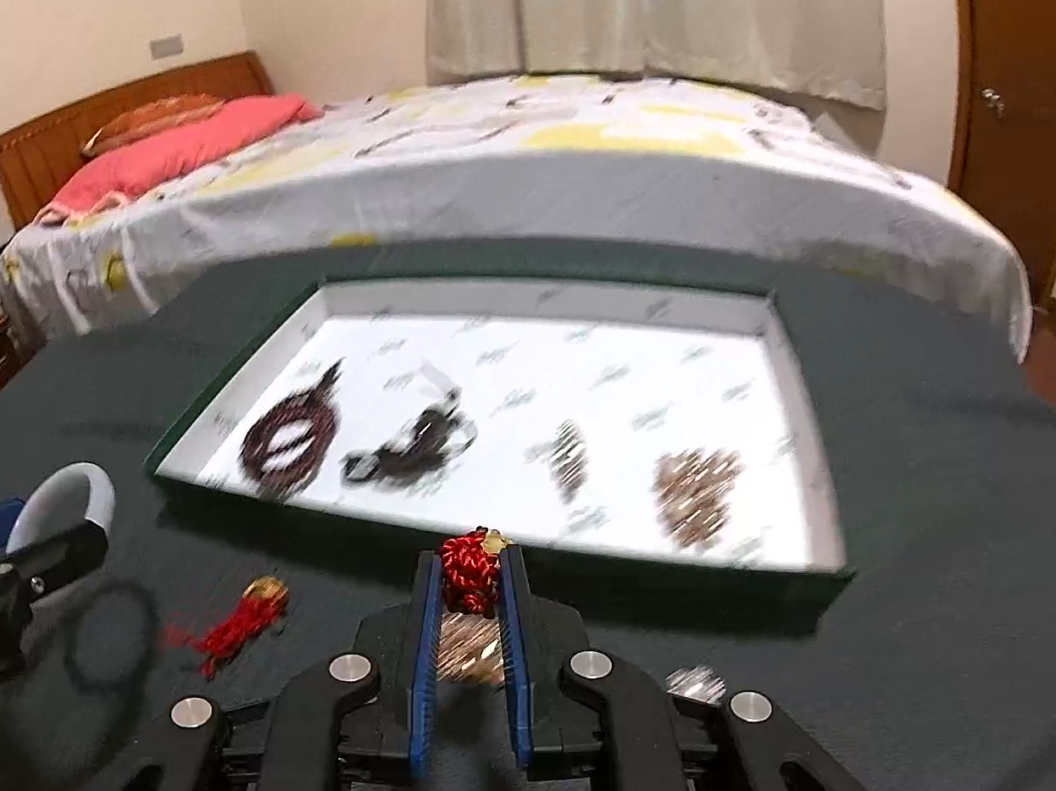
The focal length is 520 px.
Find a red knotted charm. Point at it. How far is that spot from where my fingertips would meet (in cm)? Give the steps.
Where the fingertips would meet: at (475, 582), depth: about 12.9 cm
Red knotted charm: at (468, 568), depth: about 11.9 cm
Forward = object depth - fingertip depth = 11.9 - 12.9 = -1.0 cm
Right of the fingertips: about -0.2 cm
Down from the fingertips: about -0.6 cm
Total distance = sqrt(forward^2 + right^2 + down^2) = sqrt((-1.0)^2 + (-0.2)^2 + (-0.6)^2) = 1.2 cm
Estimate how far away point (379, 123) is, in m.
0.978
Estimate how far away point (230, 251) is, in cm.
66.6
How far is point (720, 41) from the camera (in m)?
1.177
